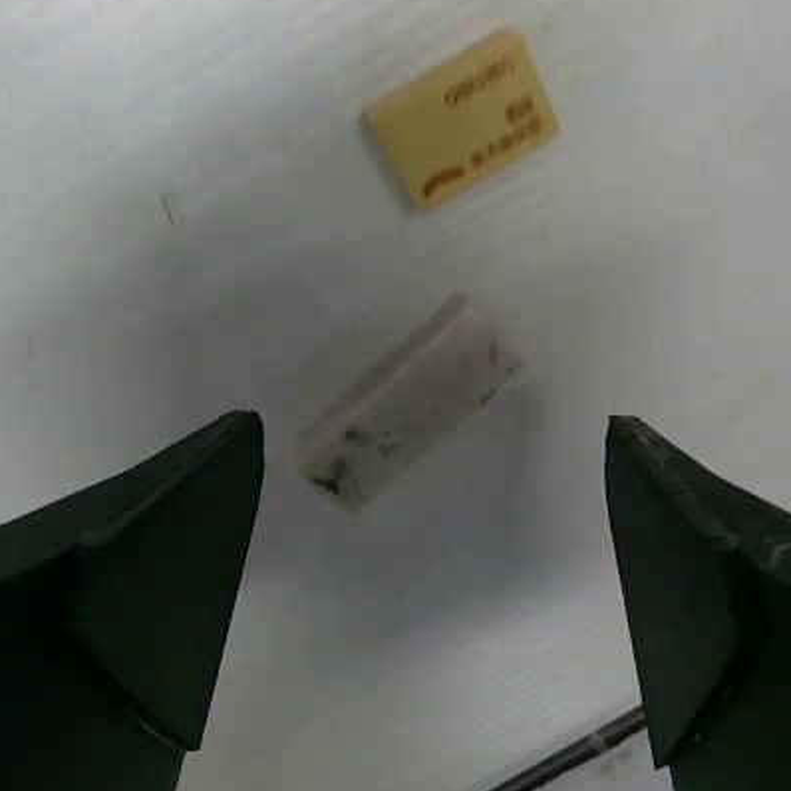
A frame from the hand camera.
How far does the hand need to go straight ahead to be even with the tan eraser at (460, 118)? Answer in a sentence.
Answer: Along where the gripper points, the separation between its tips and the tan eraser at (460, 118) is 44 mm.
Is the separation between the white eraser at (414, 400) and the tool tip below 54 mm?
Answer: yes
